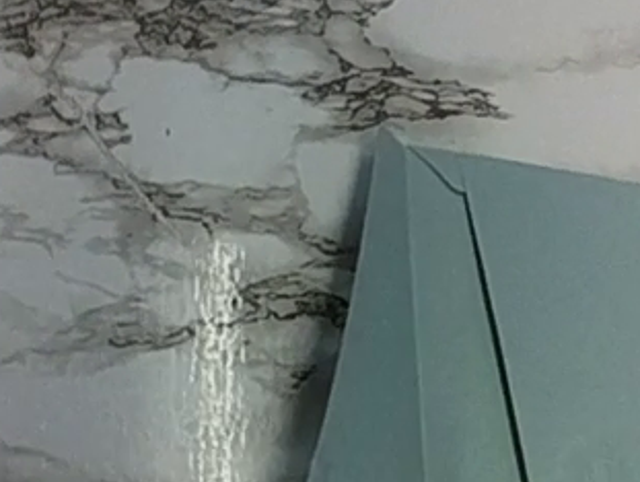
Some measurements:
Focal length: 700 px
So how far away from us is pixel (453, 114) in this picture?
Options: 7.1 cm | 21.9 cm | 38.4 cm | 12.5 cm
21.9 cm
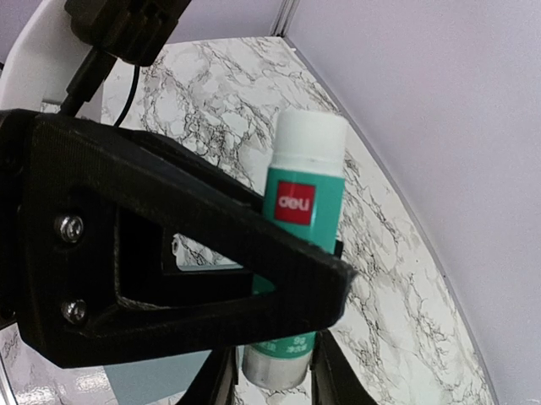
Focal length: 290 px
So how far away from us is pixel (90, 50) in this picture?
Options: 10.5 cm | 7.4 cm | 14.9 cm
7.4 cm
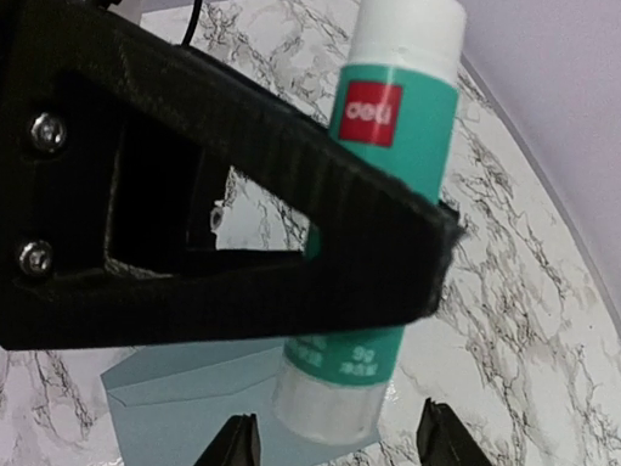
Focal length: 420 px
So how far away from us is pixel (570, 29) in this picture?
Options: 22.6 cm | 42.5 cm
42.5 cm
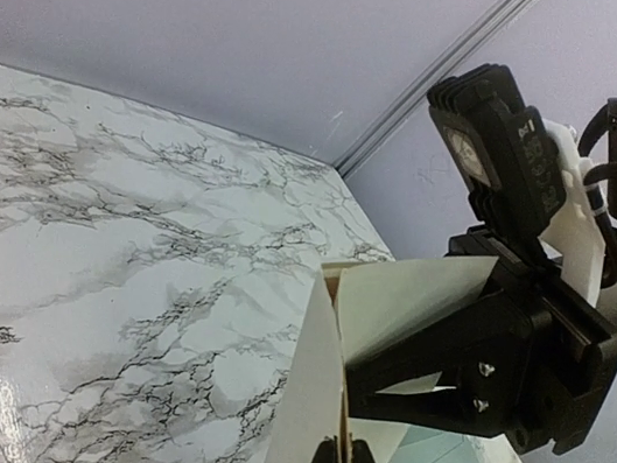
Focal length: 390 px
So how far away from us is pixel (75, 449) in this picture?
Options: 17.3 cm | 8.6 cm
17.3 cm
